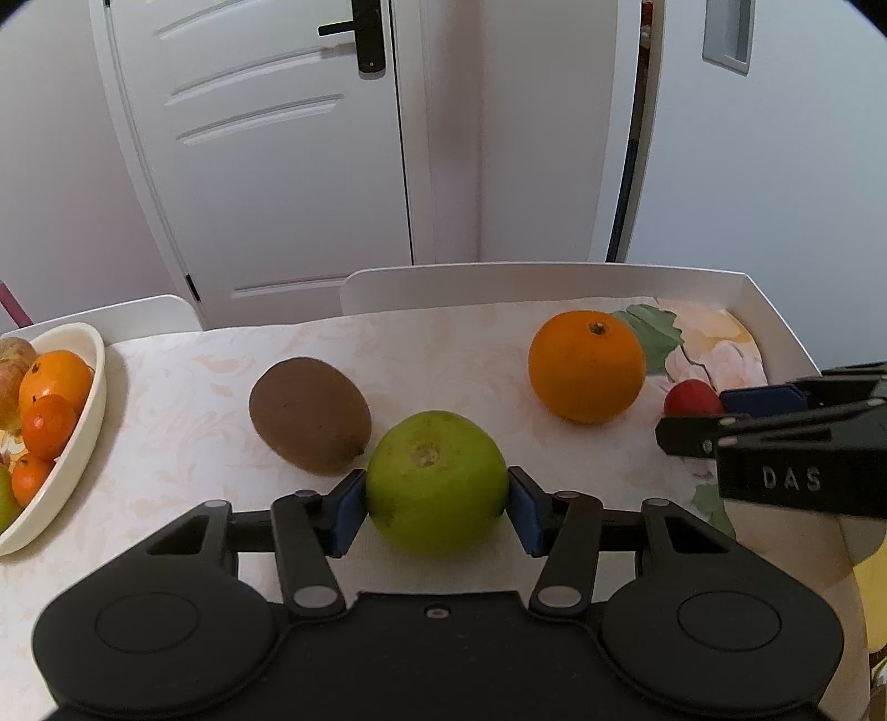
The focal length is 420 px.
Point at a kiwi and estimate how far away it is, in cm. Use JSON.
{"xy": [309, 416], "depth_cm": 16.9}
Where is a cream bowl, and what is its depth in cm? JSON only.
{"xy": [84, 443], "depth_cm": 16.8}
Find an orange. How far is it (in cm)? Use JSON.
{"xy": [586, 366], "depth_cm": 17.4}
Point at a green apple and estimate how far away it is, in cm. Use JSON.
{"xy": [437, 482], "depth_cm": 12.4}
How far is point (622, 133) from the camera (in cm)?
22.7
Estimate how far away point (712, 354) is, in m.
0.22
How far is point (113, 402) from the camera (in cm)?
21.8
